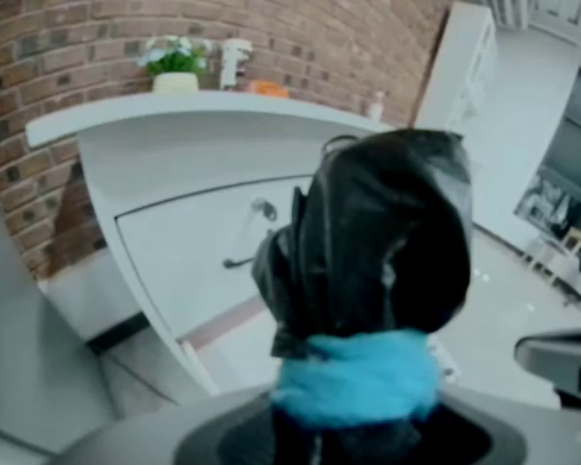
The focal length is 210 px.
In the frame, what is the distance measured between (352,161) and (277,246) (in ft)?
0.17

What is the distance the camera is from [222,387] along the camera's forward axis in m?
0.35

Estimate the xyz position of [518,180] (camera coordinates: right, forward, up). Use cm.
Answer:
(243.0, 150.4, 75.9)

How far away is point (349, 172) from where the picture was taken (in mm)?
82

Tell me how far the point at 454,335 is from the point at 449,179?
1159mm

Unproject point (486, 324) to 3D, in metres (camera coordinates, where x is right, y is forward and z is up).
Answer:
(1.149, 0.810, -0.511)

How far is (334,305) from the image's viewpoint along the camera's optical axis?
0.08 metres

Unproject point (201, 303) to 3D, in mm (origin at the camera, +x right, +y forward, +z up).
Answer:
(-122, 274, -90)

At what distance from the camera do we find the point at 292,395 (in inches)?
2.60

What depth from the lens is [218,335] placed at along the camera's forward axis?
411 mm

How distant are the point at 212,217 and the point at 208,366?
317 millimetres

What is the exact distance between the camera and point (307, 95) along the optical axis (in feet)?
2.81

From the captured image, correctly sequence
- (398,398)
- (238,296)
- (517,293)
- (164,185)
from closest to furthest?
(398,398) → (164,185) → (238,296) → (517,293)

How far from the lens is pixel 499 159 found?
5.336ft

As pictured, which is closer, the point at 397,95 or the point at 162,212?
the point at 162,212

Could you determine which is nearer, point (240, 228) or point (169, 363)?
point (240, 228)

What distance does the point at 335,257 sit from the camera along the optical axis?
7.8 cm

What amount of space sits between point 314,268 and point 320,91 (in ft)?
3.37

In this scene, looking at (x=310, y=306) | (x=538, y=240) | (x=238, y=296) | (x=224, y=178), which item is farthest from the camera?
(x=538, y=240)

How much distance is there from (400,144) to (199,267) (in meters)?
0.24

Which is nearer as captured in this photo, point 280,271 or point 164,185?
point 280,271

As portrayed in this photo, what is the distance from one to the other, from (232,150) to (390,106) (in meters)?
1.39

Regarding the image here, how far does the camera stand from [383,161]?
76 millimetres
